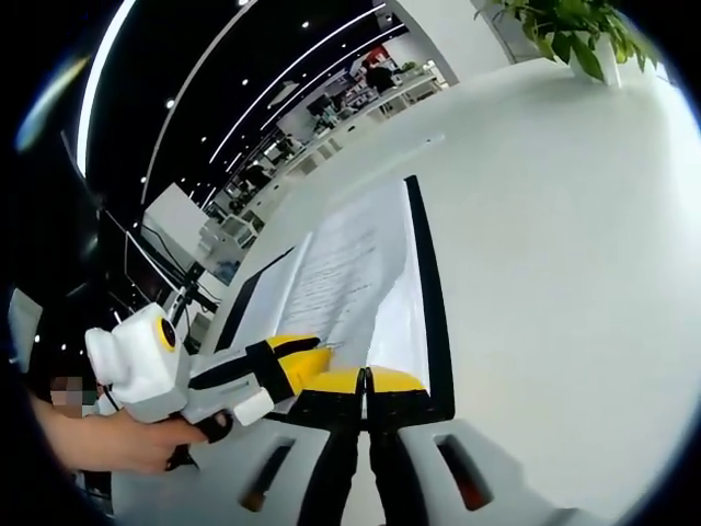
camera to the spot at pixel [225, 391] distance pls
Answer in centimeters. 13
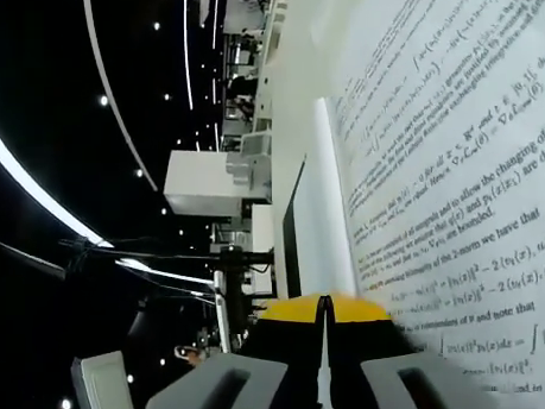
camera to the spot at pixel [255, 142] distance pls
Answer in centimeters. 321
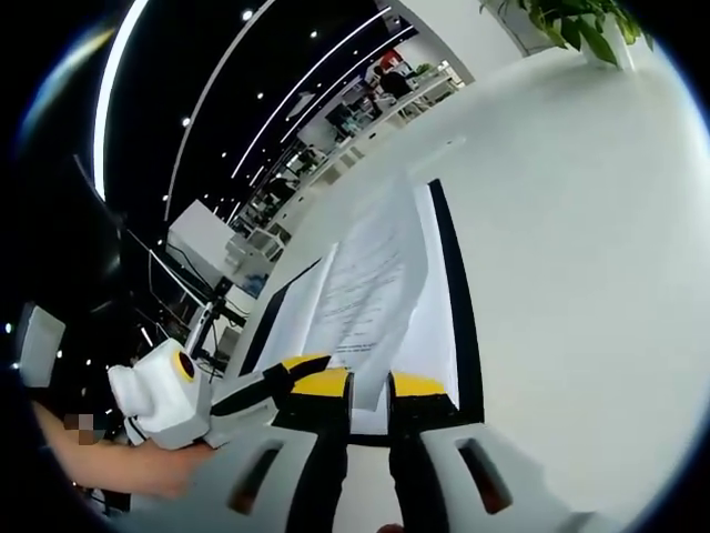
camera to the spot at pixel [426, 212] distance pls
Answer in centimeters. 27
